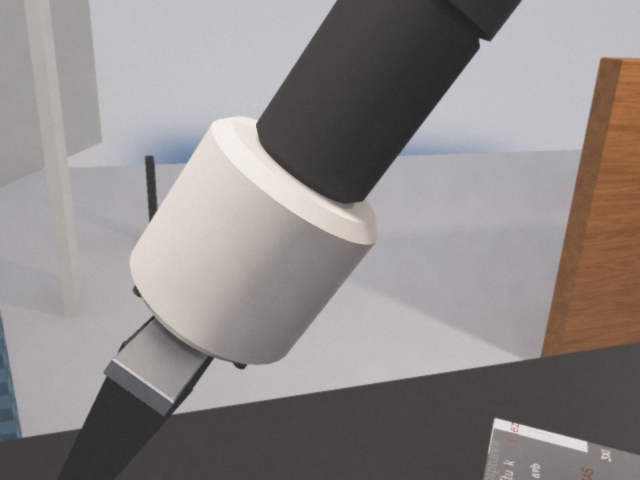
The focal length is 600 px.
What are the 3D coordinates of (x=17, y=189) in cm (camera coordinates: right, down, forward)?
(-188.8, -31.5, 372.7)

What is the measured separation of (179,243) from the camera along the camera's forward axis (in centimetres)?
17.0

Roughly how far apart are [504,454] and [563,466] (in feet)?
0.135

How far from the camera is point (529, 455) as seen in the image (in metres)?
0.439

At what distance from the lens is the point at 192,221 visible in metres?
0.168

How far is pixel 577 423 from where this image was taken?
0.597 metres

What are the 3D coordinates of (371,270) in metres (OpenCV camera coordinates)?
(0.240, 0.142, 2.780)

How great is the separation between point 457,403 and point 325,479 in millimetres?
178

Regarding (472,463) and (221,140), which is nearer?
(221,140)

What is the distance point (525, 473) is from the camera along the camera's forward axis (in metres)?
0.422

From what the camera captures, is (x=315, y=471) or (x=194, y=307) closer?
(x=194, y=307)

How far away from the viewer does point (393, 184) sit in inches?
164.33

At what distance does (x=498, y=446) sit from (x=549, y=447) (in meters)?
0.039

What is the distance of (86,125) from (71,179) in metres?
0.961

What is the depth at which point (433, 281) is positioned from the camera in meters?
2.693

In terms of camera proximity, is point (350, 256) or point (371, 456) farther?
point (371, 456)

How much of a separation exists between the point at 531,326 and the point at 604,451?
199.7 cm

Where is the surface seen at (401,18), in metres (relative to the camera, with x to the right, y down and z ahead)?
(0.021, -0.056, 0.151)

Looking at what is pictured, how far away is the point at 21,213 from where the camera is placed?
3.320 meters

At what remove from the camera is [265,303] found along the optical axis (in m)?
0.171

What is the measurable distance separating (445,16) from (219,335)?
0.349 ft
